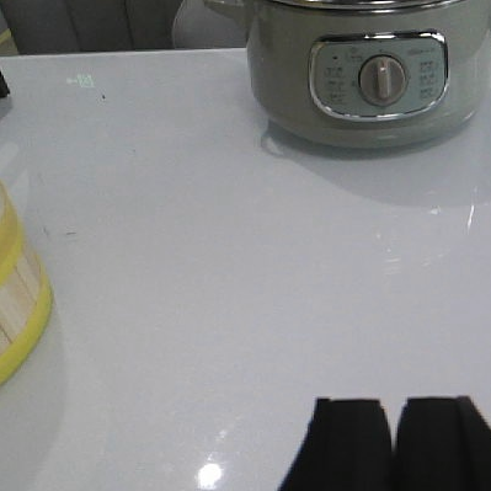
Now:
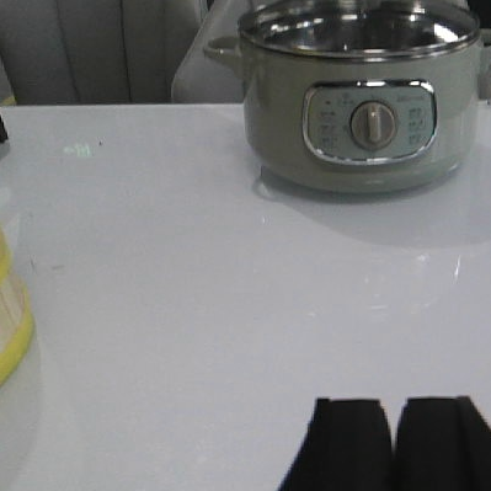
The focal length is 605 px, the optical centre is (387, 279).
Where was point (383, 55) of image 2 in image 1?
[391, 6]
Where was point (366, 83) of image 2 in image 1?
[374, 36]
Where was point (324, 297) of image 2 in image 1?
[336, 262]
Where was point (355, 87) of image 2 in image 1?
[362, 41]
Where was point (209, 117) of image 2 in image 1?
[213, 63]
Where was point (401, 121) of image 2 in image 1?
[412, 75]
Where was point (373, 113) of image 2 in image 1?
[382, 68]
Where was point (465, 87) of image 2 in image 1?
[478, 35]
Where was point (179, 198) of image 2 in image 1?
[186, 156]
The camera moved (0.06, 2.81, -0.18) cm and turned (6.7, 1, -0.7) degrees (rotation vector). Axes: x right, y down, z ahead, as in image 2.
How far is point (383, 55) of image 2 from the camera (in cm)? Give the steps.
Match in image 1: (391, 6)
Lens distortion: small
With the camera's turn undone = (391, 6) rotated by (-6.7, -1, 0.7) degrees = (383, 87)
Disparity in y = 87 - 55 = 32 px
Pixels from centre = 87 - 279 = -192 px
Depth = (focal length · move down - pixels from centre · move ahead) / disparity = (605 · 2.81 - (-192) · (-0.18)) / 32 = (1700.05 - 34.56) / 32 = 1665.49 / 32 = 52.0 cm
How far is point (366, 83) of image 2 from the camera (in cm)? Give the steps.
Match in image 1: (374, 36)
Lens distortion: small
With the camera's turn undone = (374, 36) rotated by (-6.7, -1, 0.7) degrees = (367, 115)
Disparity in y = 115 - 83 = 32 px
Pixels from centre = 115 - 279 = -164 px
Depth = (focal length · move down - pixels from centre · move ahead) / disparity = (605 · 2.81 - (-164) · (-0.18)) / 32 = (1700.05 - 29.52) / 32 = 1670.53 / 32 = 52.2 cm
